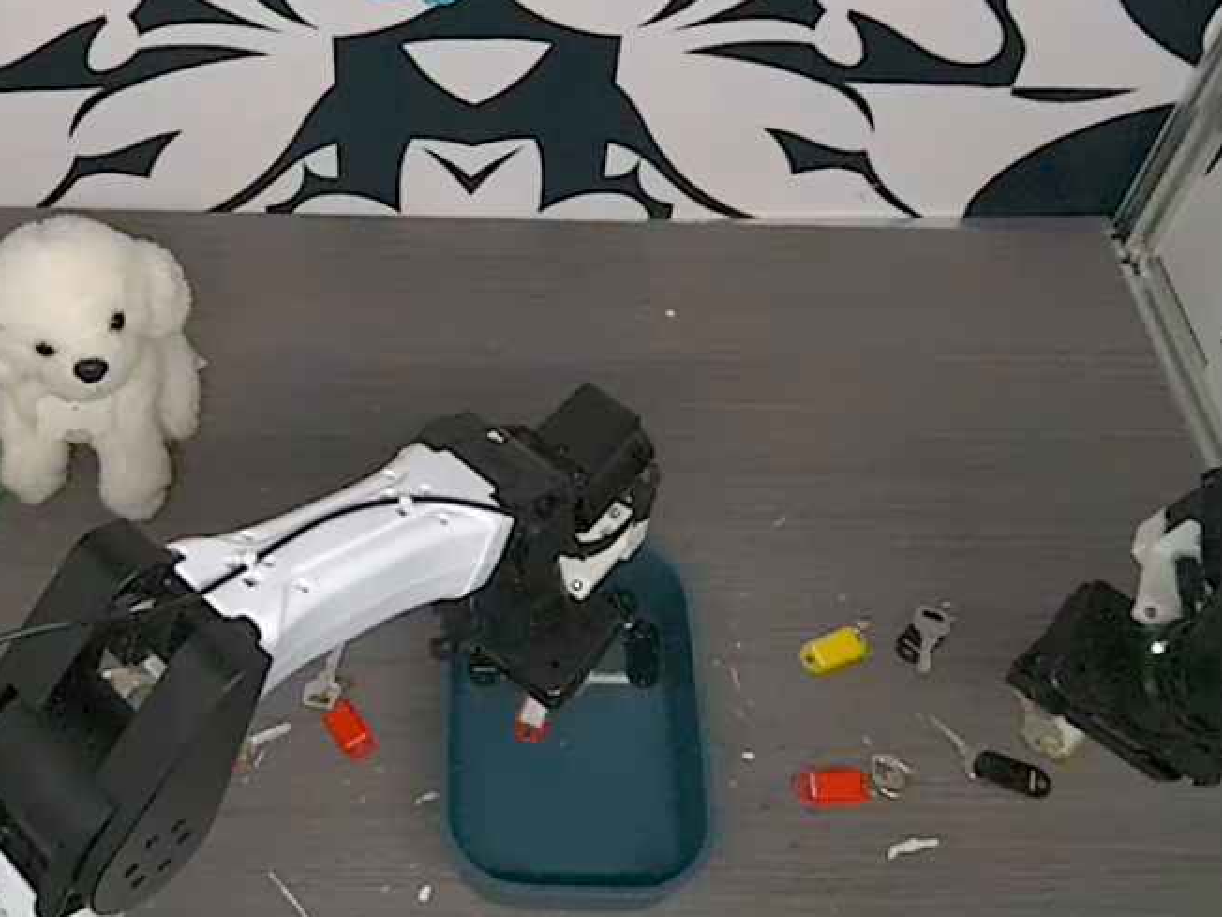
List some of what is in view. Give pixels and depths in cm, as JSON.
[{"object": "white plush dog", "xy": [77, 330], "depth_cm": 92.1}]
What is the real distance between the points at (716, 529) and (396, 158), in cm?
41.6
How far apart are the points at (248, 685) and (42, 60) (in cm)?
76.0
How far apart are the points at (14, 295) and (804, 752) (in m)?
0.601
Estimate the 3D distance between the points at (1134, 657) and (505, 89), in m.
0.655
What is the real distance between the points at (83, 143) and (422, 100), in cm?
28.9
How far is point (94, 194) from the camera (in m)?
1.236
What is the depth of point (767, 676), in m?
0.967
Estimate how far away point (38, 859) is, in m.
0.544
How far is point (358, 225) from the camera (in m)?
1.238
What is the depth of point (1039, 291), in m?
1.214
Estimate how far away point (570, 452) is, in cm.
76.6
